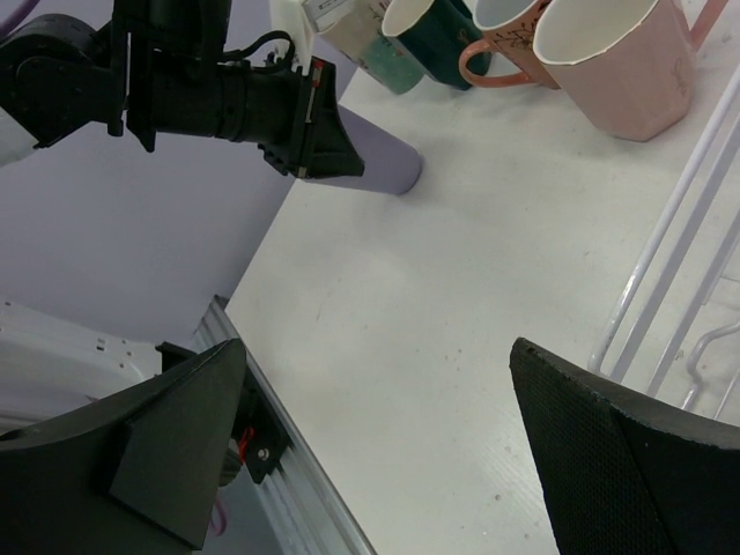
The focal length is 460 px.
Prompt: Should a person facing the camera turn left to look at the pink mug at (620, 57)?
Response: yes

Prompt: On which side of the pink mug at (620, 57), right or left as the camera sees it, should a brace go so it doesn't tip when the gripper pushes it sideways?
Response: right

